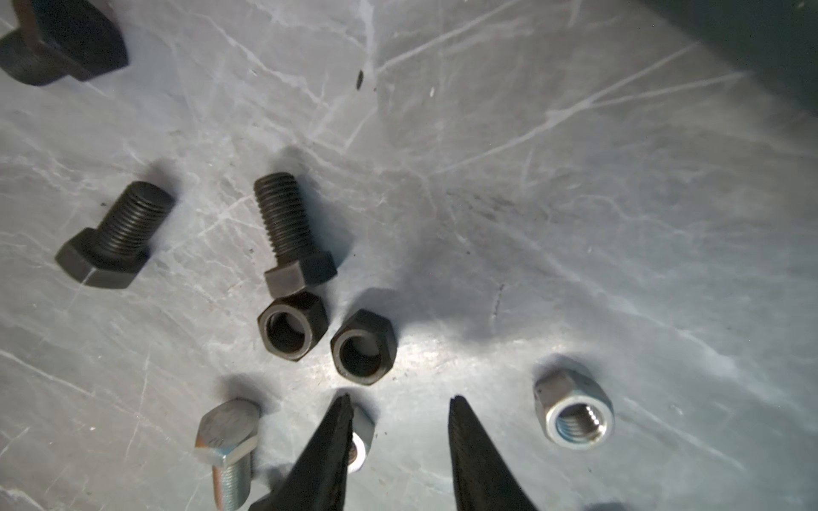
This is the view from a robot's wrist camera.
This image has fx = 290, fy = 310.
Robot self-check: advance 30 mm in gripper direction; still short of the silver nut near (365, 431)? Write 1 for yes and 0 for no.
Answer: 0
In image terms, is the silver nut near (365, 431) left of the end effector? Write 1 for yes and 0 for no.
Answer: 1
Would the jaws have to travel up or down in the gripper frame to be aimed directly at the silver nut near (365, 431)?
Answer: down
